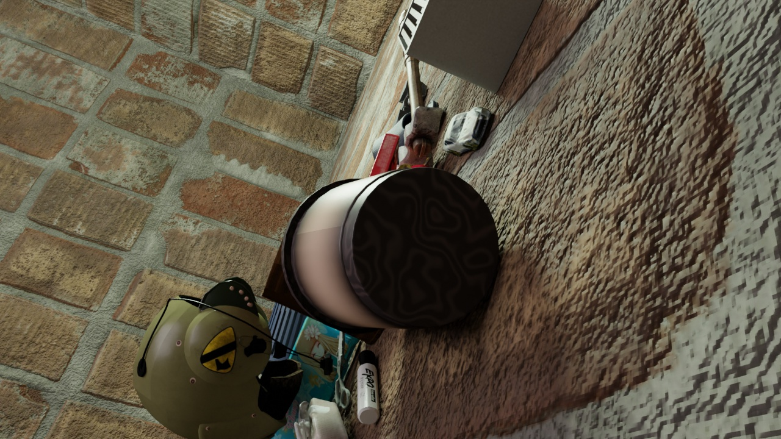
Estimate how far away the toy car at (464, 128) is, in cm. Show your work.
Edge pixels: (446, 129), (489, 129)
Real span ≈ 5.2 cm
Span in pixels = 489 - 446 = 43 px
Focal length ≈ 560 px
Depth = focal length × real span / span in pixels = 560 × 5.2 / 43 = 67.7 cm
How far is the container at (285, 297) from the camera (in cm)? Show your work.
Edge pixels: (273, 261), (376, 342)
Real span ≈ 18.7 cm
Span in pixels = √((376 - 273)² + (342 - 261)²) = 131 px
Depth = focal length × real span / span in pixels = 560 × 18.7 / 131 = 79.9 cm
